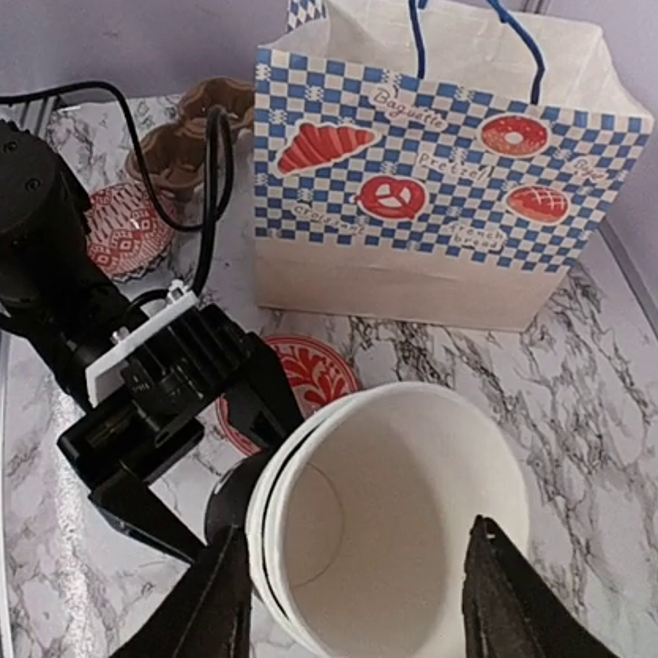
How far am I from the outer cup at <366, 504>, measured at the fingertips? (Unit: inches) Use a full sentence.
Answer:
Measured at the fingertips, my distance to the outer cup at <366, 504> is 3.5 inches.
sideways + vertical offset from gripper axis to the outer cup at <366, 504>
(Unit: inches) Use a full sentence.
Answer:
The sideways and vertical offset from the gripper's axis to the outer cup at <366, 504> is 0.2 inches right and 2.4 inches down.
